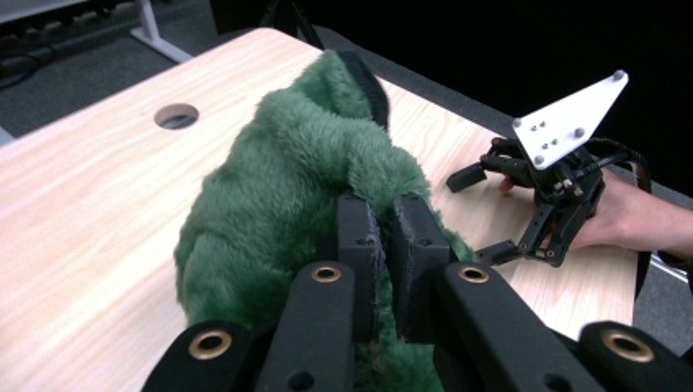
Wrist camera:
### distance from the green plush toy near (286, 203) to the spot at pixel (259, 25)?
about 65.2 inches

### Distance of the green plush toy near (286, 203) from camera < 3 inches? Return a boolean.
false

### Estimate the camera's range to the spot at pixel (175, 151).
about 15.2 inches

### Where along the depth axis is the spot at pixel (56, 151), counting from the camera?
about 14.4 inches

